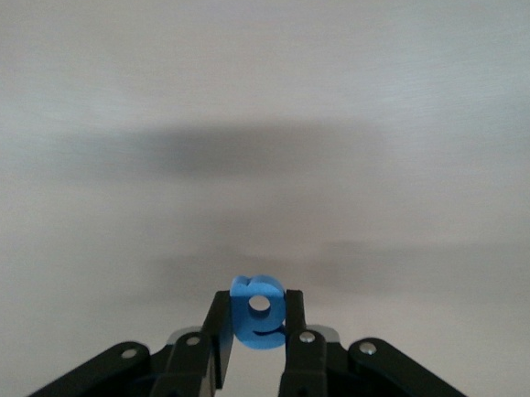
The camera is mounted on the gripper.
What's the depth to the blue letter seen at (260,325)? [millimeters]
142 mm
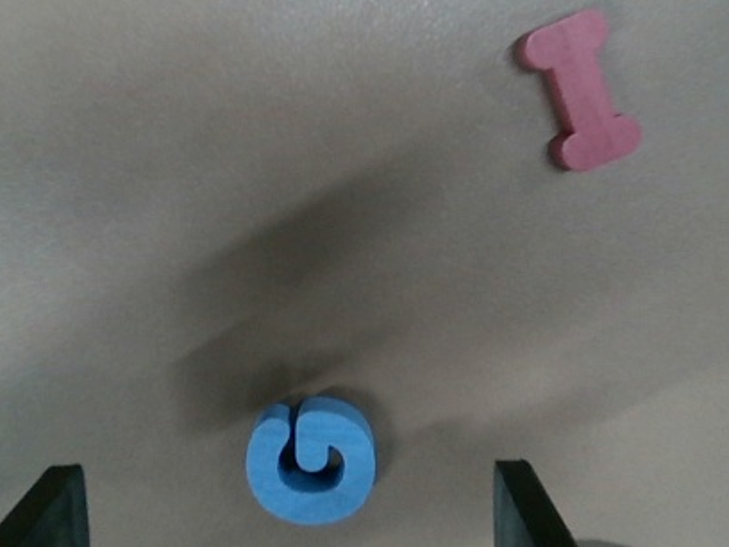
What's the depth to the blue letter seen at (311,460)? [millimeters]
170 mm
